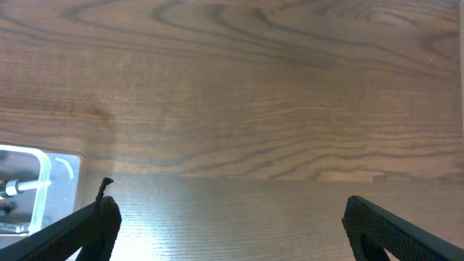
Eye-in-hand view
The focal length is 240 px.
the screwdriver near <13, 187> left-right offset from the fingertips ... 31.5 centimetres left.
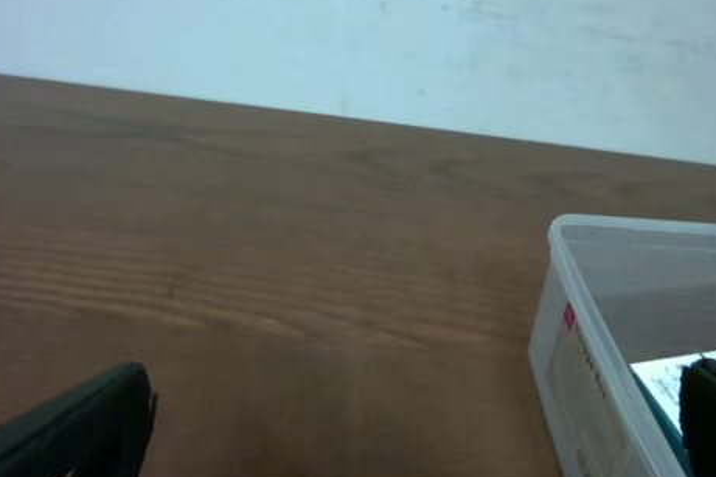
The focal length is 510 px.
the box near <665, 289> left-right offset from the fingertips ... 15.1 centimetres right.
